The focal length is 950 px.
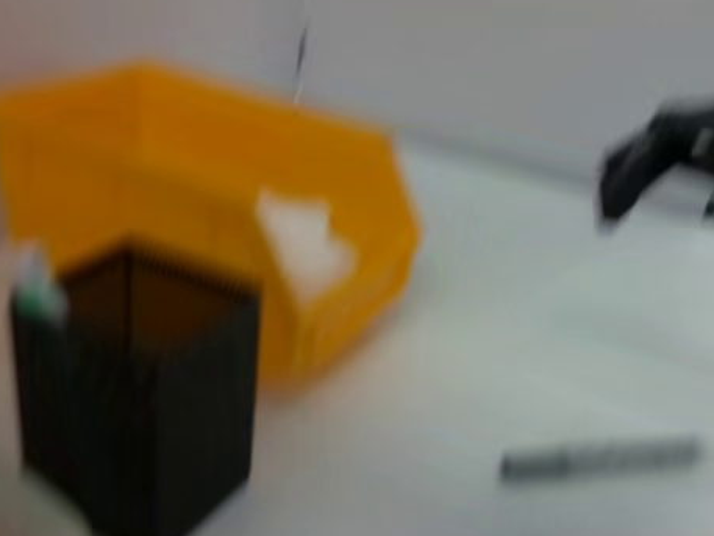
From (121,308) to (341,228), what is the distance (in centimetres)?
19.1

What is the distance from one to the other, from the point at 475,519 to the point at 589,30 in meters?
0.513

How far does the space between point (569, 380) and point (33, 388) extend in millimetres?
317

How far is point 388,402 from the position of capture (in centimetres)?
52.5

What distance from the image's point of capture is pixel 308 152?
59.0cm

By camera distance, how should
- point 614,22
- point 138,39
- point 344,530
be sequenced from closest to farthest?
point 344,530, point 138,39, point 614,22

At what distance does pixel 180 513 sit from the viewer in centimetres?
39.8

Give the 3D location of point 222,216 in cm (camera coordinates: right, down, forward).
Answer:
(-6.6, -2.5, 47.2)

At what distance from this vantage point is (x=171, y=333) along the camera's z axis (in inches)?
17.04

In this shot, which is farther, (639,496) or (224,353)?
(639,496)

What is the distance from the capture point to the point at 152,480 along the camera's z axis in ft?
1.220

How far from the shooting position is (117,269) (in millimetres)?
424

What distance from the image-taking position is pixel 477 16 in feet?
2.809

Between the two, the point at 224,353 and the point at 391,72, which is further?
the point at 391,72

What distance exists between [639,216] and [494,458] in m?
0.386

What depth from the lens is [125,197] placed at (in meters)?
0.503

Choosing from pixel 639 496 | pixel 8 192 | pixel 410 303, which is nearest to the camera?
pixel 639 496

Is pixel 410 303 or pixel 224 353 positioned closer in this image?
pixel 224 353

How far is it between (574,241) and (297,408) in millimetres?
329

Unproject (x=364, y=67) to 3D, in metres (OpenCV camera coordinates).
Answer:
(0.008, -0.191, 0.919)

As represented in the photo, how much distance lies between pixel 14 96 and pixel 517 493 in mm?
346

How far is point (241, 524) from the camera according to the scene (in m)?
0.427

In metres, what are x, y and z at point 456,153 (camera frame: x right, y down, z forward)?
(0.094, -0.107, 0.896)
